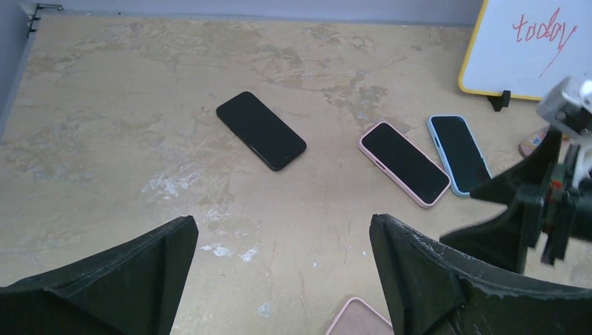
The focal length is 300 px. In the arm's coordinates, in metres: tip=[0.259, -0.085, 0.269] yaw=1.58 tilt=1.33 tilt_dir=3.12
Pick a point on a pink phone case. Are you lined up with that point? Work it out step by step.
Pink phone case: at (364, 150)
Where the gripper would land, going straight down: (264, 289)
Gap right in the picture ≈ 0.146 m
Gap up in the picture ≈ 0.208 m
Picture right, in the arm's axes = (cos(yaw), sin(yaw)) = (cos(1.58), sin(1.58)) = (-0.009, 1.000)
Picture up, in the arm's axes = (-sin(yaw), cos(yaw)) = (-1.000, -0.009)
Move = gap right × picture right + gap up × picture up = 0.146 × (-0.009, 1.000) + 0.208 × (-1.000, -0.009) = (-0.209, 0.144) m
New position = tip + move = (0.259, -0.085) + (-0.209, 0.144) = (0.050, 0.059) m
Distance to move = √((-0.209)² + 0.144²) = 0.254 m
Lined up (within 0.02 m)? 0.254 ≥ 0.02, so no
